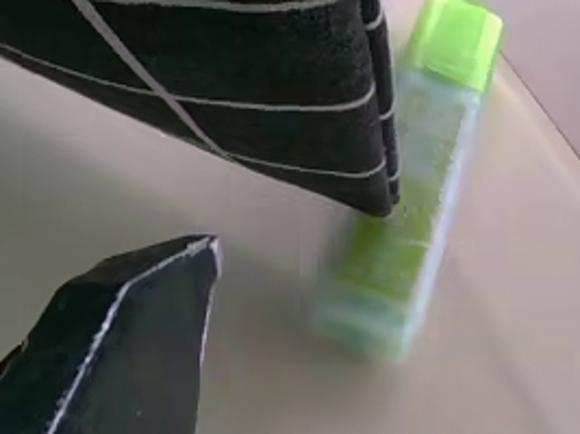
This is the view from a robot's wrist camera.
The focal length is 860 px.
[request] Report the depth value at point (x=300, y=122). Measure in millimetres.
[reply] 134 millimetres or so.
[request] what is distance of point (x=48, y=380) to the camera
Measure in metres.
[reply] 0.069 metres, roughly.
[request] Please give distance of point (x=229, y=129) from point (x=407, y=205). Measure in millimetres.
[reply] It comes to 72 millimetres.
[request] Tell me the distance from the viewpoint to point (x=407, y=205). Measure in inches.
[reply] It's 8.1 inches away.
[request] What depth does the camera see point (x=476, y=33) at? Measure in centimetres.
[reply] It's roughly 24.9 centimetres from the lens.
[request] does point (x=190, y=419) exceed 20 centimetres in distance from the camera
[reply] no
